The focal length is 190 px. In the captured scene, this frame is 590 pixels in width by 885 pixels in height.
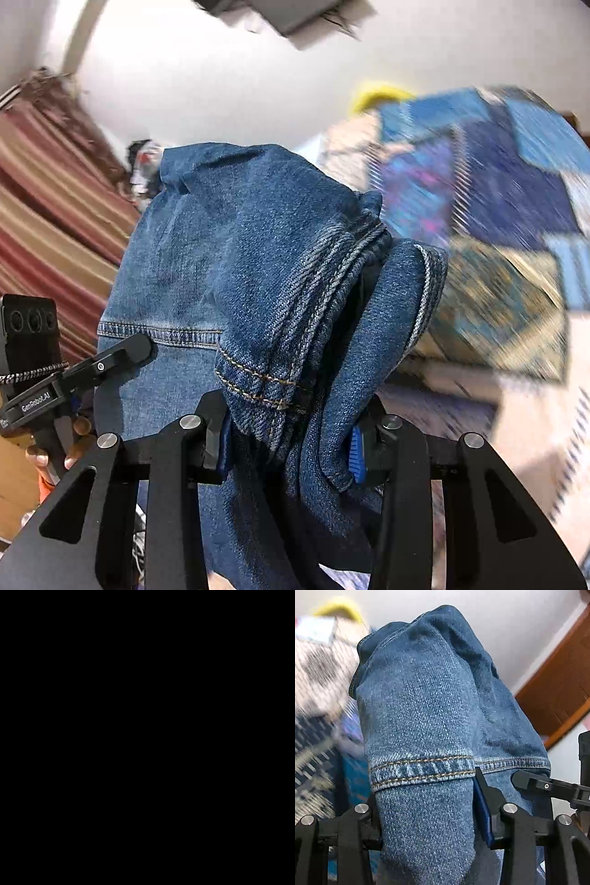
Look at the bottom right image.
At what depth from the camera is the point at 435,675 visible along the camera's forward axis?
11.5cm

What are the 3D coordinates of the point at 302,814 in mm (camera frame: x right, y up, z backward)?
(-230, -134, -232)

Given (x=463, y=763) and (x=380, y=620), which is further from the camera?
(x=380, y=620)

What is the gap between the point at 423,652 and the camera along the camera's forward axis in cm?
12.4

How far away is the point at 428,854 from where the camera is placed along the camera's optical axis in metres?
0.076

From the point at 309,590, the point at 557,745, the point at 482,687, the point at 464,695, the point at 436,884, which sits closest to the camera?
the point at 436,884

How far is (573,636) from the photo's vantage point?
1.527 metres

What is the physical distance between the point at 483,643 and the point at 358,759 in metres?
1.615

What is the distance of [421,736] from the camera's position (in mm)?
93

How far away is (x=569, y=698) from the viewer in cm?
162.9

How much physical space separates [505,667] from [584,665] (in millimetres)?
935

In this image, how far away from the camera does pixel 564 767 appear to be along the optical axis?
3.856 feet

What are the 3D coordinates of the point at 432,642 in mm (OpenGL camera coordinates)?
(-7, 71, -130)

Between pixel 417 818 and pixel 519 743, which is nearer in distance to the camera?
pixel 417 818

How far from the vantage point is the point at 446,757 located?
0.093 meters

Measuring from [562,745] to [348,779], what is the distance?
139.3cm

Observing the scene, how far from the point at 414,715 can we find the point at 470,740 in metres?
0.037

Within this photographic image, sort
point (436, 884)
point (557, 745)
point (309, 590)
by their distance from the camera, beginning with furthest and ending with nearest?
point (557, 745) > point (309, 590) > point (436, 884)

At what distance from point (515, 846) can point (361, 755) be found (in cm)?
37.9

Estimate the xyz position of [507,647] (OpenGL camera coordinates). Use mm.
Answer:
(674, 908, -1677)

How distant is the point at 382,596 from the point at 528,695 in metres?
1.858

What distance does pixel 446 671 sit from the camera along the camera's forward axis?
12.0 cm

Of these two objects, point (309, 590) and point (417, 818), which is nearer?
point (417, 818)
